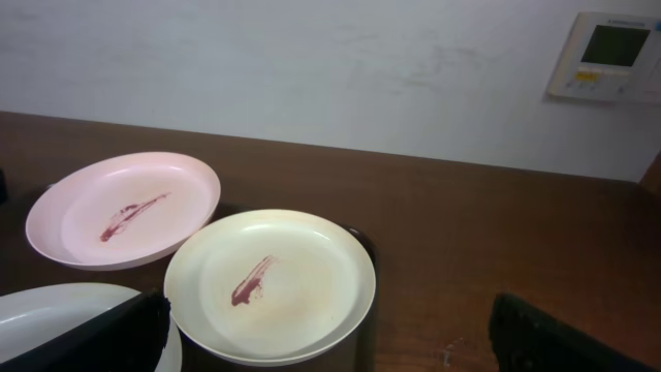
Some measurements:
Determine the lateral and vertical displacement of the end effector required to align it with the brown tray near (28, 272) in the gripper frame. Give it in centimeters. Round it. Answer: 27 left / 13 down
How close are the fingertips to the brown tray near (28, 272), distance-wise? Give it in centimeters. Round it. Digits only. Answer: 35
